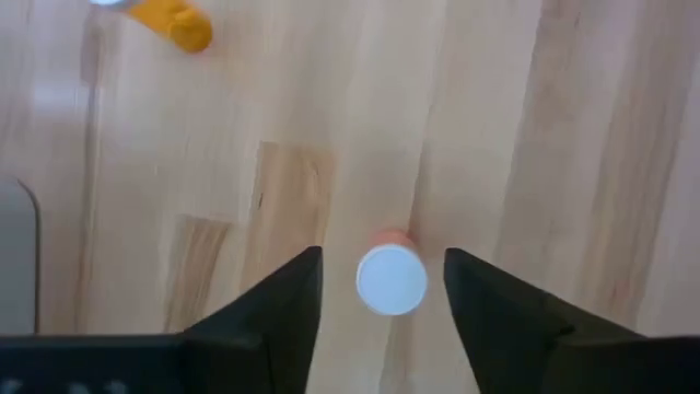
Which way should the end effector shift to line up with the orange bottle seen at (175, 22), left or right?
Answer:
Left
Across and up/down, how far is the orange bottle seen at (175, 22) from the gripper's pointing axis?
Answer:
Left by 97 mm / up by 78 mm
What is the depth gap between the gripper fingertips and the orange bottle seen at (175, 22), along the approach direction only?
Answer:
Roughly 94 mm
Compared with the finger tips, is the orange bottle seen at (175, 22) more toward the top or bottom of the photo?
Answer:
Top
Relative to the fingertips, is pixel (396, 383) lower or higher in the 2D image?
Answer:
Lower
